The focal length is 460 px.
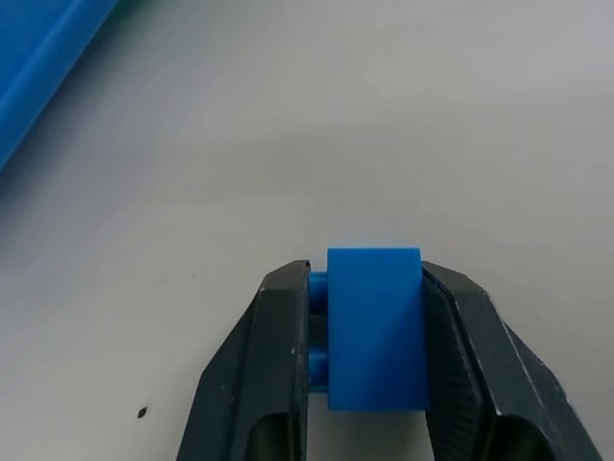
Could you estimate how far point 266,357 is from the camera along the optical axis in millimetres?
65

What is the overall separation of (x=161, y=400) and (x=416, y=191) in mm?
82

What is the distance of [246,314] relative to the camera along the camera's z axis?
7.4 cm

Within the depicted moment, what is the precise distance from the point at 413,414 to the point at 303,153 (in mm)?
73

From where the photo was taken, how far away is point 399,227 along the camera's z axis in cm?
11.5

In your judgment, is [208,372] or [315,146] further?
[315,146]

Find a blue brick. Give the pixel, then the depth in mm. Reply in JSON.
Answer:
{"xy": [377, 327], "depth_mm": 82}

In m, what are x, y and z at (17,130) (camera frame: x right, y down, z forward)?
(-0.069, -0.024, 0.112)

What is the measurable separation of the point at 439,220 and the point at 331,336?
0.05 metres

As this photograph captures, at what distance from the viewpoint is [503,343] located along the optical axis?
6.4cm

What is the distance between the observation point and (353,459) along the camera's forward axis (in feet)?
0.30

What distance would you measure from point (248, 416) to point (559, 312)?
0.08m

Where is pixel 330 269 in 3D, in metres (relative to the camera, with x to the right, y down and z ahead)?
(0.004, 0.007, 0.086)

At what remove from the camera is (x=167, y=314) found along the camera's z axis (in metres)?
0.12

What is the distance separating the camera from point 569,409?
0.06 m

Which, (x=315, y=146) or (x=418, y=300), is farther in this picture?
(x=315, y=146)

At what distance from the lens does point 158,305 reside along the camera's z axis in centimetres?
11.7
